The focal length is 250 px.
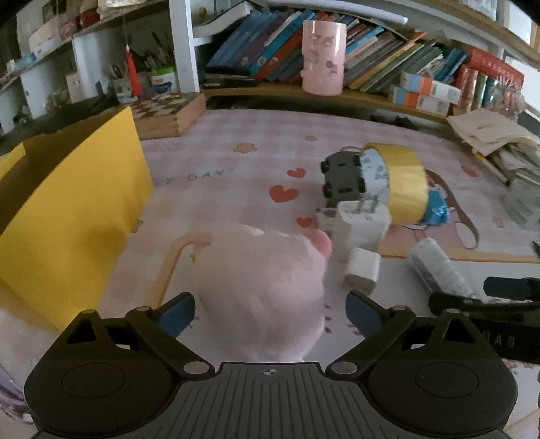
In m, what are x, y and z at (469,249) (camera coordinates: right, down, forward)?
(0.218, 0.018, 0.215)

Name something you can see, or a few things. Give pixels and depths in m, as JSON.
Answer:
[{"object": "pink plush toy", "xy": [263, 287], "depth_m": 0.103}, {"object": "pink cup", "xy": [324, 57], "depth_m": 0.375}, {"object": "black toy car", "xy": [344, 179], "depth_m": 0.228}, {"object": "wooden chess box", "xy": [169, 115], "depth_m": 0.359}, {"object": "yellow box", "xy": [74, 209], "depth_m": 0.149}]

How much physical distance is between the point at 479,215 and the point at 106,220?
1.425 ft

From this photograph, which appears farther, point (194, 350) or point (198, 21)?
point (198, 21)

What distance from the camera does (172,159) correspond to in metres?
0.34

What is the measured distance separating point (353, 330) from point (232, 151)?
0.28m

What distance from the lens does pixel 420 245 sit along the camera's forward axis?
7.36 inches

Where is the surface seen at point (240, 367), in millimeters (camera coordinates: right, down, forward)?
(-9, 36, 60)

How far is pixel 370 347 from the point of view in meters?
0.07

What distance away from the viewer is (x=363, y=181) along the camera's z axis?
22.0 centimetres

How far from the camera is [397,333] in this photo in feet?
0.24

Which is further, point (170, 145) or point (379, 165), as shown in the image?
point (170, 145)

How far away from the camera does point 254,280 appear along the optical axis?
10.4cm

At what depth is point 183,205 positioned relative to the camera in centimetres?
26.4

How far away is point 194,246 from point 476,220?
1.105ft

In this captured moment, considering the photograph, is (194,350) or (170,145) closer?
(194,350)

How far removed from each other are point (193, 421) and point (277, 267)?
0.07 meters

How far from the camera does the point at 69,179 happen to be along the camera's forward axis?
14.0 centimetres
